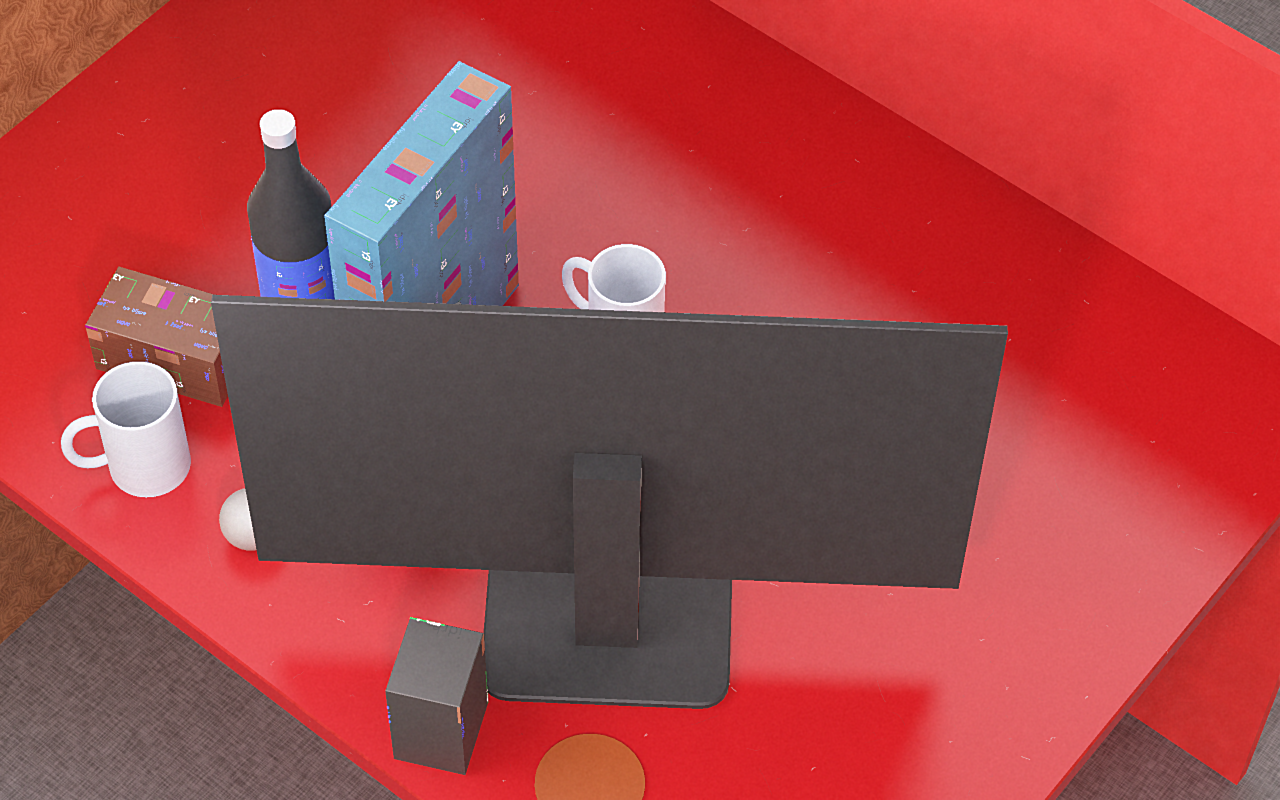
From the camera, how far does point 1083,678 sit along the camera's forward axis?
2590mm

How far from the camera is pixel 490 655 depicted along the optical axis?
2.586 m

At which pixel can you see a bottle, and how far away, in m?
(289, 218), 2.617 m

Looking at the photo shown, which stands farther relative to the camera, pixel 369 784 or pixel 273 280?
pixel 369 784

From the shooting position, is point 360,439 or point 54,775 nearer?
point 360,439

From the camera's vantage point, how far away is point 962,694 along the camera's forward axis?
8.464ft

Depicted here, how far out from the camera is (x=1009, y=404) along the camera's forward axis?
2.758m

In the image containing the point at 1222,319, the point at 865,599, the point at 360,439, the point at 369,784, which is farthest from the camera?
the point at 369,784

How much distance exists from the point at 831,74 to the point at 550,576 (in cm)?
66.8

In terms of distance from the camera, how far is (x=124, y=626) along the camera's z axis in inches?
137.79

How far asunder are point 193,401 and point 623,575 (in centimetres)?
50.4

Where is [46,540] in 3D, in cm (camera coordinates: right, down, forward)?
(-69.8, 16.5, 343.9)

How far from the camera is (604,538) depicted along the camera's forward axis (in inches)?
96.23

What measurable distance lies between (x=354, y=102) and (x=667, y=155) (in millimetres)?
324

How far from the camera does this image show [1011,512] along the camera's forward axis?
8.823 ft

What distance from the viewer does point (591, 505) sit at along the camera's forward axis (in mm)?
2403

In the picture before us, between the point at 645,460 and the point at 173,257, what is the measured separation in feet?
2.206

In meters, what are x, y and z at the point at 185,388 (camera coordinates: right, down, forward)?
(-0.426, -0.011, 2.742)
